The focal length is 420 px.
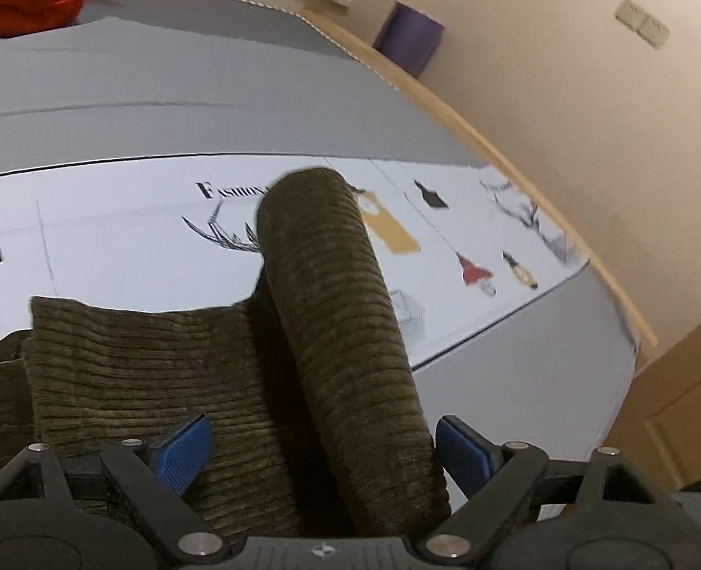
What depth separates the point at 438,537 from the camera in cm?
5.9

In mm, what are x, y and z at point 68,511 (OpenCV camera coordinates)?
(-50, 40, 54)

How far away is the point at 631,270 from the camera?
1054 millimetres

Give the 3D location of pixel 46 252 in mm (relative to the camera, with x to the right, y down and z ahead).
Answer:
(-230, -30, 259)

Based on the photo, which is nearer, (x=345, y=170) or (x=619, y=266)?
(x=345, y=170)

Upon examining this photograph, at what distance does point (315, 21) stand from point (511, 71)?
2.240ft

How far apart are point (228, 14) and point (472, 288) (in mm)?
995

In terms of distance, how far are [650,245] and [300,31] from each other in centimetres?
121.5

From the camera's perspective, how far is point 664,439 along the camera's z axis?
0.890 meters

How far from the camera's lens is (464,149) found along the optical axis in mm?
942

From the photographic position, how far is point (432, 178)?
0.707 meters

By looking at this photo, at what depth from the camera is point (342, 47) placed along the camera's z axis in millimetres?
1172

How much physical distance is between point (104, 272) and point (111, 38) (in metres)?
0.560

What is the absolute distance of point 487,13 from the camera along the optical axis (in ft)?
3.881

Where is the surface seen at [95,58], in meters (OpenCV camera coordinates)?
(-0.380, -0.358, 0.487)

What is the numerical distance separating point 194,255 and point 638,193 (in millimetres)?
1214

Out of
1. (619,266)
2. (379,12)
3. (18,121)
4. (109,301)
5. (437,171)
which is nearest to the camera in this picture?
(109,301)

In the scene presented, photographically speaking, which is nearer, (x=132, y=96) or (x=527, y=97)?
(x=132, y=96)

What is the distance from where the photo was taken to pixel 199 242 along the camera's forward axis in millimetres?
345

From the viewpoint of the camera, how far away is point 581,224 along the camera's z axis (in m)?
1.145

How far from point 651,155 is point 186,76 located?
1196mm

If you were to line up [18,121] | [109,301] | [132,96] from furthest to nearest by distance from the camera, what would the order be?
[132,96], [18,121], [109,301]

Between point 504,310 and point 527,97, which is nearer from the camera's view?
point 504,310
